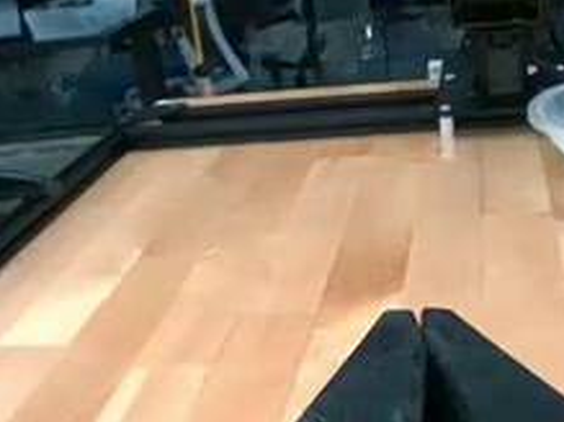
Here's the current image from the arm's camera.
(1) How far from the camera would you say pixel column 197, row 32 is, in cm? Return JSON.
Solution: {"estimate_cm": 285.3}
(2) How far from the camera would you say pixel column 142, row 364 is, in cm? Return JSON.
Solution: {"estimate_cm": 45.5}
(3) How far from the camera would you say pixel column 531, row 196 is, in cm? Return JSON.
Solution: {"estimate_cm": 58.3}
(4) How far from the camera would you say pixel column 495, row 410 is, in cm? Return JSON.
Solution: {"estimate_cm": 7.5}
